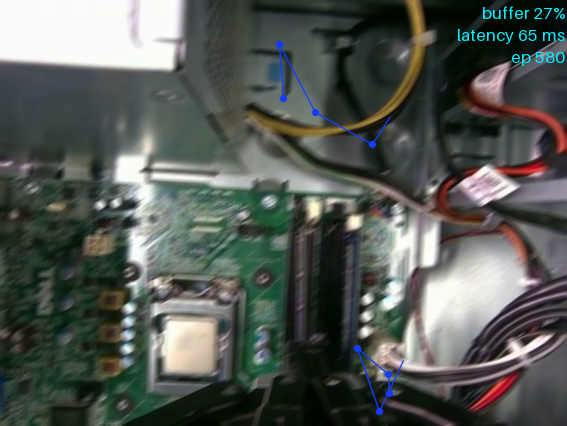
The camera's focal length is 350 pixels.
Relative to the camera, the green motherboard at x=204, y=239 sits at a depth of 19.8 cm.
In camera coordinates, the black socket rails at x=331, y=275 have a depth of 19.1 cm.
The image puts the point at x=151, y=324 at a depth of 19.1 cm.
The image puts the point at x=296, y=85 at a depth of 21.0 cm.
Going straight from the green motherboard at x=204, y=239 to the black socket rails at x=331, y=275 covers 7.4 cm.
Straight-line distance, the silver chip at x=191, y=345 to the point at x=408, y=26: 22.4 cm.
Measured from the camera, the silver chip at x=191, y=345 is 19.3 cm away.
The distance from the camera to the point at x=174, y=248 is 19.8 cm.
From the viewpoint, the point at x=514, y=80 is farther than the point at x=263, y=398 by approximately 4.3 cm.
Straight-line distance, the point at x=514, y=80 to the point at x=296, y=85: 11.3 cm.
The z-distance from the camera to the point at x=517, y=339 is 15.0 cm.
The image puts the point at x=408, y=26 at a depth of 20.8 cm.
